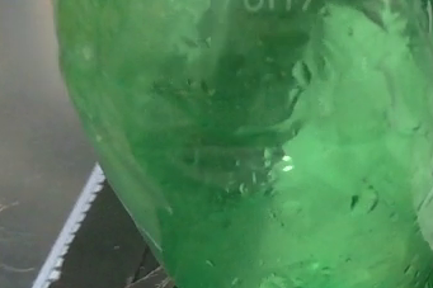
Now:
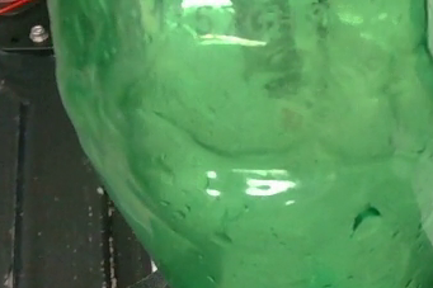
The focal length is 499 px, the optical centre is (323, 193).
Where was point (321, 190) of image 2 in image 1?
moved
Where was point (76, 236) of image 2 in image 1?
out of view
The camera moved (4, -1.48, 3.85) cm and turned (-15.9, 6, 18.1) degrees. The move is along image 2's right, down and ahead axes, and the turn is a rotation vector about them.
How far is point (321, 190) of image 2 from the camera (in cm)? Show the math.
Match in image 1: it moved, so can't triangulate
Estimated depth ≈ 6.4 cm
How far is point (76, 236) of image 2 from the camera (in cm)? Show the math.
Match in image 1: out of view, so can't triangulate
Estimated depth ≈ 36.8 cm
